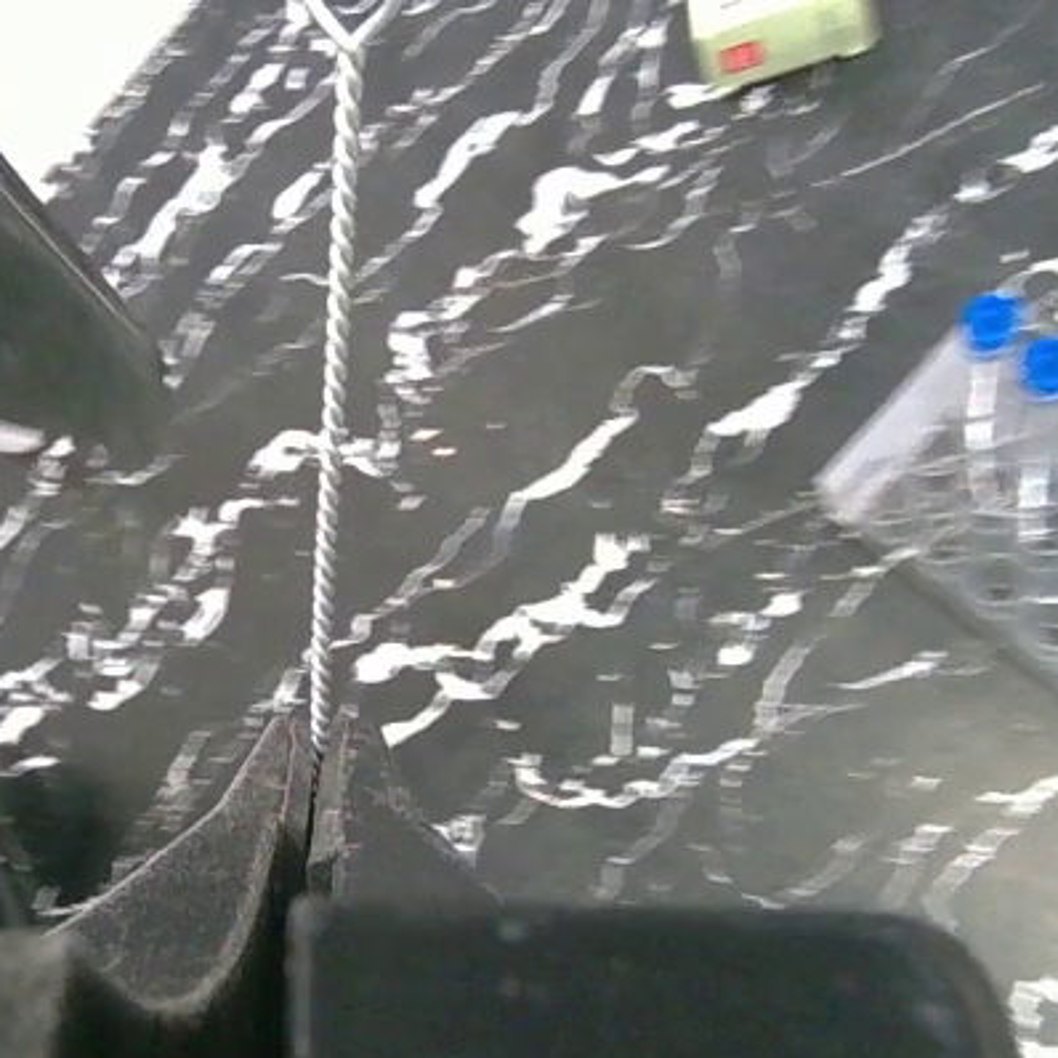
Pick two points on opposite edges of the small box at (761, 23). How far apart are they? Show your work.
Physical size ~ 6.3 cm
Endpoints: (689, 23), (875, 23)
Size in the image = 875 - 689 = 186 px
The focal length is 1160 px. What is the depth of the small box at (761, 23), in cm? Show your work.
Distance = focal length * physical size / size in the image = 1160 * 6.3 / 186 = 39.3 cm
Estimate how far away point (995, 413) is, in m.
0.313
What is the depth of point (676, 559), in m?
0.395
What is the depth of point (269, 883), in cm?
8.9
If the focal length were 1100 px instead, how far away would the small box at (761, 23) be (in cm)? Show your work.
Distance = focal length * physical size / size in the image = 1100 * 6.3 / 186 = 37.3 cm
